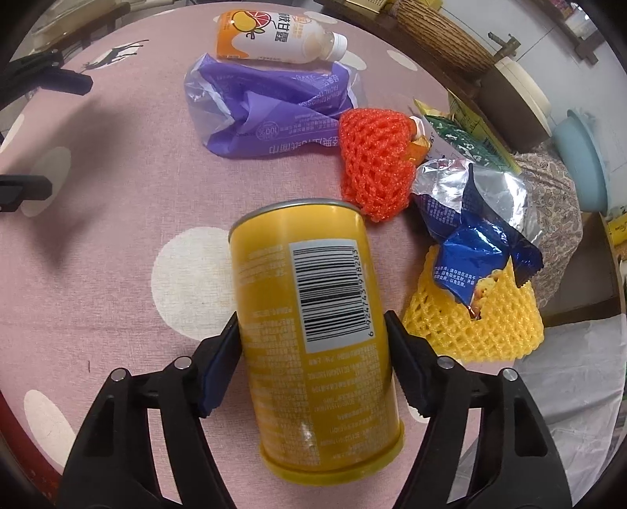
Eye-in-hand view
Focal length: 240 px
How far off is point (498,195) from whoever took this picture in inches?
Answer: 4.0
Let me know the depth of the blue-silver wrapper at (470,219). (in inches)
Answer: 4.5
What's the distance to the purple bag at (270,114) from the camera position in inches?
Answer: 5.2
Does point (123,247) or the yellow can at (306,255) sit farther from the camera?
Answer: point (123,247)
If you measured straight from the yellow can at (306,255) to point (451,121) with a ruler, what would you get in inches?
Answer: 8.9
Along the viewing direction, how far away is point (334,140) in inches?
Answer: 6.7
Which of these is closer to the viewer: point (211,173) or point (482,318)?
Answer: point (482,318)
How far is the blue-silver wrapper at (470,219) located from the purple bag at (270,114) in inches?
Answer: 5.3
